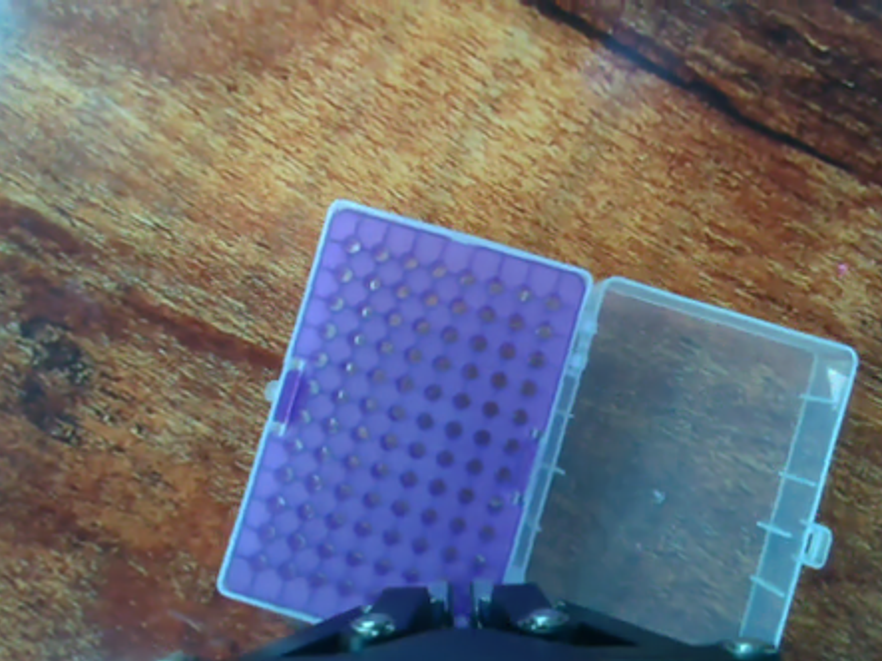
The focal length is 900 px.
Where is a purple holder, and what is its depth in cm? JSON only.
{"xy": [387, 494], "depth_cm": 26.7}
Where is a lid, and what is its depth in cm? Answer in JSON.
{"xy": [679, 536], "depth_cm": 30.5}
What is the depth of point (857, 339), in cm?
30.8
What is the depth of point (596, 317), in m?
0.309
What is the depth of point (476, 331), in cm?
26.7
